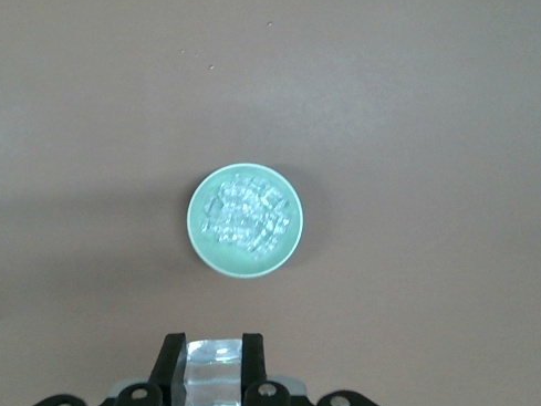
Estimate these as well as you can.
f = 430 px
Q: From where this photo was taken, how far away is point <185, 318>? (Unit: centimetres) Leave out the unit.
A: 56.8
Q: Where in the image do you see the bowl, and how far from the camera (in centimetres)?
A: <246, 220>, 53.1 cm
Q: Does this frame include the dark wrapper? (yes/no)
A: no
